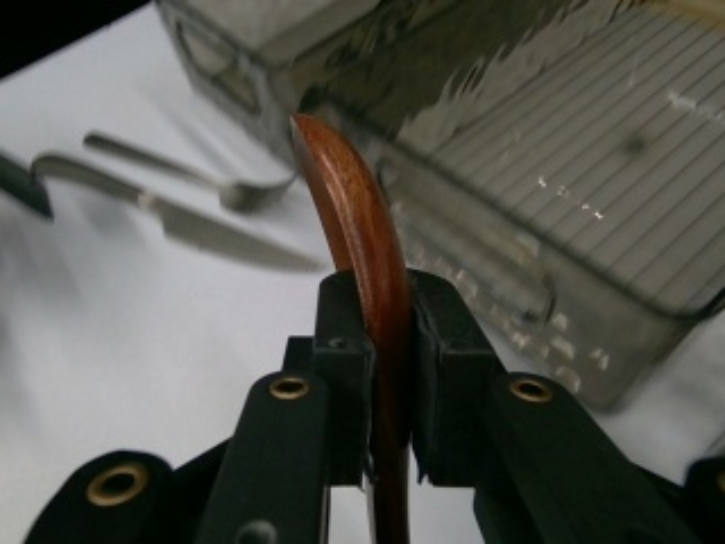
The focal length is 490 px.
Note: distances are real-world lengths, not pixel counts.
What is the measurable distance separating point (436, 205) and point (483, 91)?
12.8 cm

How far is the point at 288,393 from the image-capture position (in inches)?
2.62

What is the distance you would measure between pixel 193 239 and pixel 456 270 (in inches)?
5.71

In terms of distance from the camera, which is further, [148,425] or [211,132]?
[211,132]

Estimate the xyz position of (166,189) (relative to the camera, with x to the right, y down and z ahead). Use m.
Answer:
(-0.119, -0.050, 0.292)

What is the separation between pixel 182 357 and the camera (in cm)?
22.5

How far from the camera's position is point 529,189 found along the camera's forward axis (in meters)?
0.25

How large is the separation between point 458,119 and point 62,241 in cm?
24.1

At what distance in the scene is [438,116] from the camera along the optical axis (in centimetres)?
26.1

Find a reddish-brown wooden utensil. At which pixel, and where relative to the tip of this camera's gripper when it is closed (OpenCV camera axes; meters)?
[352, 193], offset (-0.004, -0.020, -0.028)

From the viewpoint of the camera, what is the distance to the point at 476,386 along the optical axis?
0.07 m

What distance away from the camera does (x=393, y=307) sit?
0.08 metres

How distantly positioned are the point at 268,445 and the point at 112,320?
22.1 cm

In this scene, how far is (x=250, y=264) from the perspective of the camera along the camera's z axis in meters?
0.25

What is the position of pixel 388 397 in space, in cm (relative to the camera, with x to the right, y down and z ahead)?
(0.4, 2.1, 8.2)

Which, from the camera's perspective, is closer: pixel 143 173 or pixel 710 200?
pixel 710 200

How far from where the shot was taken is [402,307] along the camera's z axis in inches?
3.26

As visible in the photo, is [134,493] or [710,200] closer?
[134,493]
